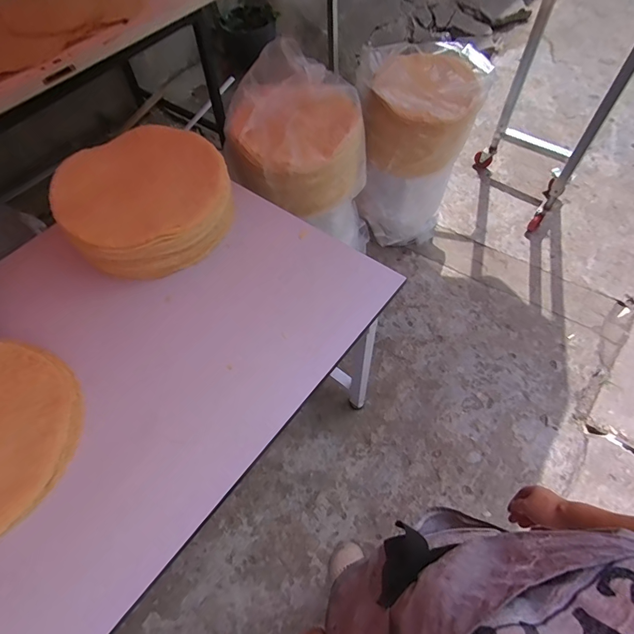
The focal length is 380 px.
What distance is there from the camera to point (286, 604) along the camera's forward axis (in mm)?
1142

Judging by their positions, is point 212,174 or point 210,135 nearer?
point 212,174

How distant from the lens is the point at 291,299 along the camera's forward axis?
815 millimetres

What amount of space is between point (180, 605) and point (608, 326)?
1867 mm

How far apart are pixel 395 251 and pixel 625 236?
3.627ft

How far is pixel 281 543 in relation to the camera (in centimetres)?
120.8

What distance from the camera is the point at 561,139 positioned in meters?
2.264

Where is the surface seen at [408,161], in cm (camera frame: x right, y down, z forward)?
(32.0, -54.5, 134.0)

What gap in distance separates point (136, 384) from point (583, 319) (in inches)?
66.53

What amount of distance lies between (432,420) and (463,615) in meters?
1.197

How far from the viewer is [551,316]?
5.220 ft

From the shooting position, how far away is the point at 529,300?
1632mm

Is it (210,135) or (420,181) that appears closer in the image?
(420,181)

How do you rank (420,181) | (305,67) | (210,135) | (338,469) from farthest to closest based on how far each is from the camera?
(210,135) > (420,181) > (338,469) > (305,67)

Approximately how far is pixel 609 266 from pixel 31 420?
213.5 cm

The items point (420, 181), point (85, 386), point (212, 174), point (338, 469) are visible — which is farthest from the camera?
point (420, 181)

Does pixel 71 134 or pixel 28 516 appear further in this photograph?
pixel 71 134

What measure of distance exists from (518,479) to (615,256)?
3.824 feet

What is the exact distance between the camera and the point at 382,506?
4.085 feet

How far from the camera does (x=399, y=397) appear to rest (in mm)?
1434

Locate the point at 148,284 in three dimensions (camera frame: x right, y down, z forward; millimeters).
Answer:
(-377, -72, 854)

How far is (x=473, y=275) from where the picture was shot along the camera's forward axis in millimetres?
1700

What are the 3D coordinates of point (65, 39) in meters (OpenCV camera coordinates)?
(-0.957, -1.058, 1.454)
